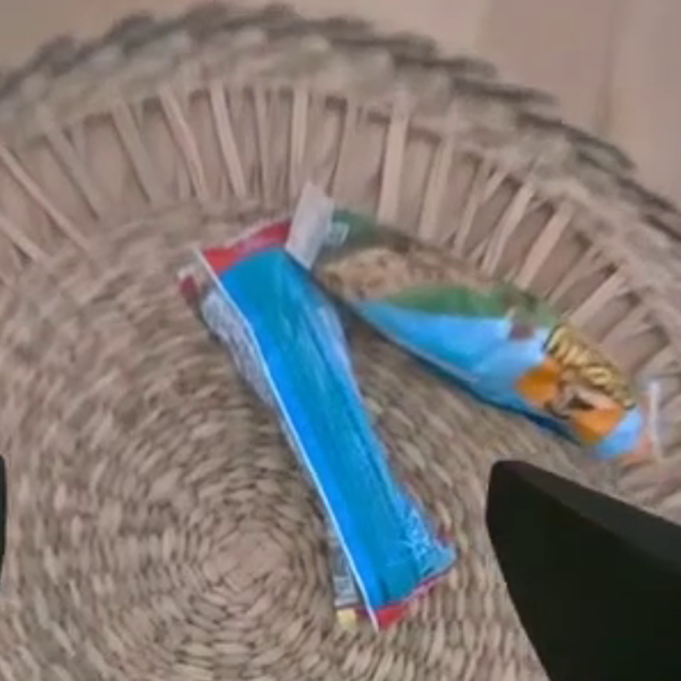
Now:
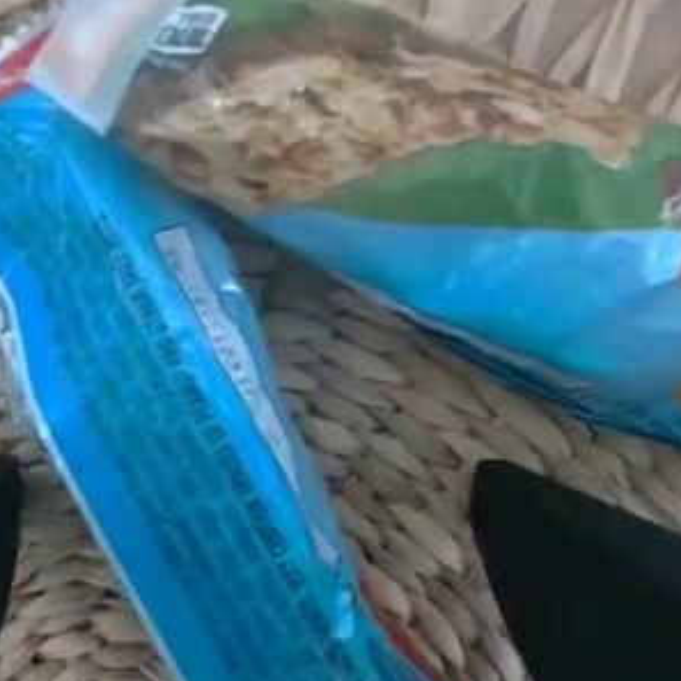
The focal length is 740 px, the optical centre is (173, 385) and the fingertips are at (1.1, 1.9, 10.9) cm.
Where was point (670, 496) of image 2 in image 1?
[517, 443]
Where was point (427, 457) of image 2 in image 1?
[413, 418]
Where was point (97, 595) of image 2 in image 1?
[258, 471]
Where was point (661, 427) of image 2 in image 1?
[506, 401]
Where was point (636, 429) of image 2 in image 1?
[497, 404]
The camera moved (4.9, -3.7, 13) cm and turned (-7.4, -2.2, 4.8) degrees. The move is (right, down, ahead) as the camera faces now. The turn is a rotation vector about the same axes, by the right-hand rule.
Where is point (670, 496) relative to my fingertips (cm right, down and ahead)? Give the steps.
Same point in image 1: (517, 443)
Lens distortion: small
With the camera's turn undone = (517, 443) rotated by (7.4, 2.2, -4.8) degrees = (552, 317)
Shift in y = 317 - 496 = -179 px
Pixels from centre = 317 - 385 = -68 px
Depth = (focal length · move down - pixels from centre · move ahead) / shift = (740 · (-3.7) - (-68) · 13) / (-179) = (-2738 - (-884)) / (-179) = -1854 / (-179) = 10.4 cm
Right of the camera = (x - centre x) · depth / focal length = (670 - 173) · 10.4 / 740 = 7.0 cm
Down from the camera = (y - centre y) · depth / focal length = (496 - 385) · 10.4 / 740 = 1.6 cm
From the fingertips = (right, down, depth) - fingertips = (7.0, 1.6, 10.4) - (1.1, 1.9, 10.9) = (5.9, -0.3, -0.5) cm
Between the fingers? no
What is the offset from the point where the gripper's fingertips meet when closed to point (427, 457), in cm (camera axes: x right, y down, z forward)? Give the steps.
Same point in image 1: (413, 418)
Lens distortion: small
With the camera's turn undone = (413, 418) rotated by (7.4, 2.2, -4.8) degrees = (444, 300)
Shift in y = 300 - 457 = -157 px
Pixels from centre = 300 - 385 = -85 px
Depth = (focal length · move down - pixels from centre · move ahead) / shift = (740 · (-3.7) - (-85) · 13) / (-157) = (-2738 - (-1105)) / (-157) = -1633 / (-157) = 10.4 cm
Right of the camera = (x - centre x) · depth / focal length = (427 - 173) · 10.4 / 740 = 3.6 cm
Down from the camera = (y - centre y) · depth / focal length = (457 - 385) · 10.4 / 740 = 1.0 cm
From the fingertips = (right, down, depth) - fingertips = (3.6, 1.0, 10.4) - (1.1, 1.9, 10.9) = (2.5, -0.9, -0.5) cm
Between the fingers? maybe
